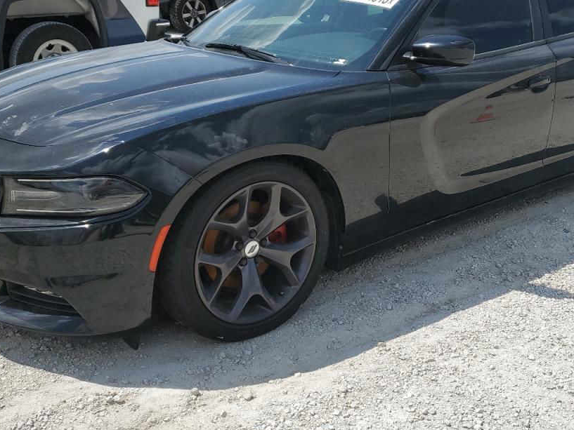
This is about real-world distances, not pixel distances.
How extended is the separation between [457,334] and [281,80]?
4.48ft

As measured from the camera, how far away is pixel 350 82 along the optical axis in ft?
10.6

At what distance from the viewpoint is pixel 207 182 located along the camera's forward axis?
2.81m

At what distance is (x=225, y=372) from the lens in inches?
115

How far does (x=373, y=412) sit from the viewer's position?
8.76ft

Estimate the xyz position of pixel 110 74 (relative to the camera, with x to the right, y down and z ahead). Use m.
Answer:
(-0.83, -0.66, 3.39)

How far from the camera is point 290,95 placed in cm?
306

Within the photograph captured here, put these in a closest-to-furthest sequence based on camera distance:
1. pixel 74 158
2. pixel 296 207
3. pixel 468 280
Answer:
pixel 74 158, pixel 296 207, pixel 468 280

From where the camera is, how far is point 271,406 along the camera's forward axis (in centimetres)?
271

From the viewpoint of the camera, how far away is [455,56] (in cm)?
329

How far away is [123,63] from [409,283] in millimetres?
1814

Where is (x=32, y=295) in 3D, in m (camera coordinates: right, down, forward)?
(-0.98, 0.31, 2.83)

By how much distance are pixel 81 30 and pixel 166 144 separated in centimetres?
611

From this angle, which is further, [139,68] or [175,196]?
[139,68]

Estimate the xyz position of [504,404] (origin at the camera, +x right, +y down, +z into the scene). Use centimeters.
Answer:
(82, 71, 273)

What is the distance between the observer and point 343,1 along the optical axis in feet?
12.3

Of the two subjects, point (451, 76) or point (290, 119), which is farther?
point (451, 76)

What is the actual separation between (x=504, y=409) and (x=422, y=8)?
193 centimetres

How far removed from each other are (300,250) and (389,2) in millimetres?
1369

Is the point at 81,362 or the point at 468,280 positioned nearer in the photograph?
the point at 81,362

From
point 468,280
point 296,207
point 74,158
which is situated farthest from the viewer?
point 468,280

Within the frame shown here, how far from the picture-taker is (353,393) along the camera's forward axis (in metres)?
2.79

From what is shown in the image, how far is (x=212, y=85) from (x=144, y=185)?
0.68m
